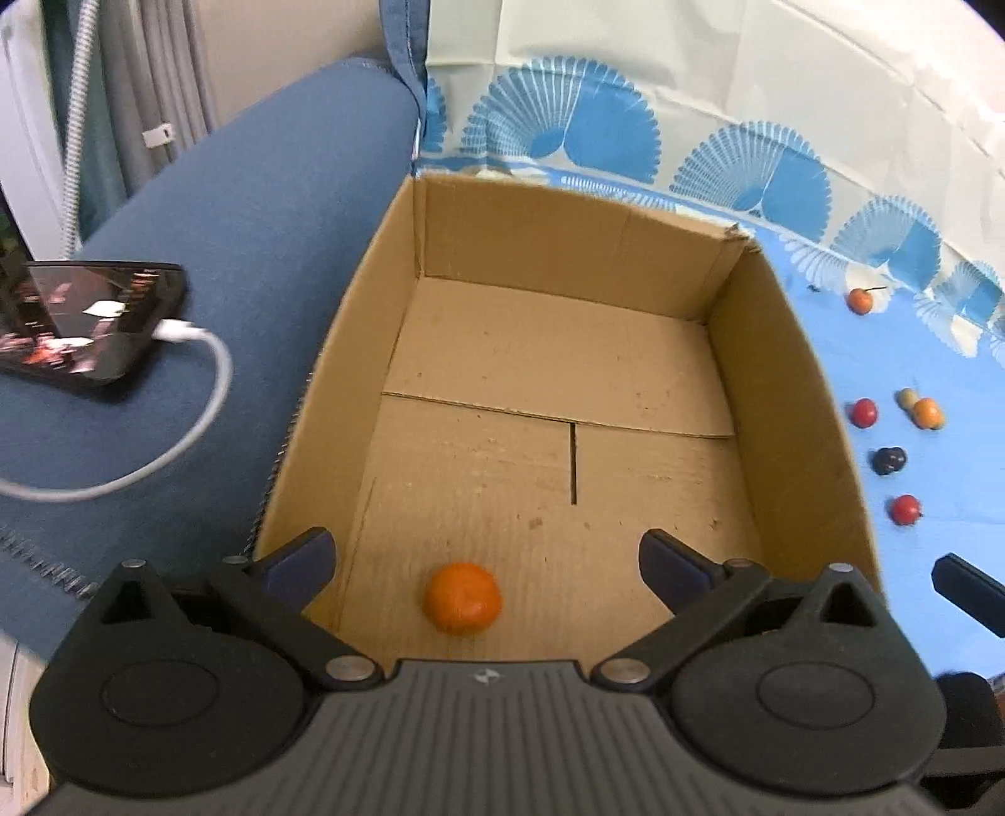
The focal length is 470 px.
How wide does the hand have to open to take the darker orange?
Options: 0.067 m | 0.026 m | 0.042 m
0.042 m
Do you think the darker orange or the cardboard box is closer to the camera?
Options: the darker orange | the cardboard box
the darker orange
